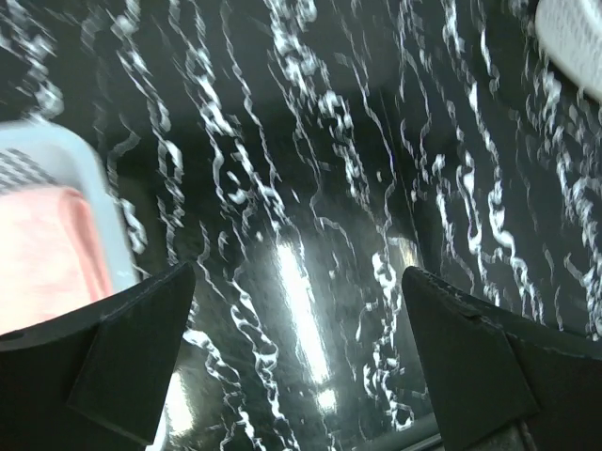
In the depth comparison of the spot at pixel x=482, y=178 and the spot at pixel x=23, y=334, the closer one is the spot at pixel x=23, y=334.
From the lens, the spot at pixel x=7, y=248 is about 28.6 centimetres away.
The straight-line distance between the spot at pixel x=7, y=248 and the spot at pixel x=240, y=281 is 19.8 centimetres.
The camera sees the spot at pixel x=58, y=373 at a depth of 6.9 centimetres.
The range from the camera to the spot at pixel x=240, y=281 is 38.5 centimetres.
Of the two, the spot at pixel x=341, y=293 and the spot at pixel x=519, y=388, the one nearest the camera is the spot at pixel x=519, y=388.
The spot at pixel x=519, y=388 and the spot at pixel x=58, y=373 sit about 8.9 centimetres from each other.
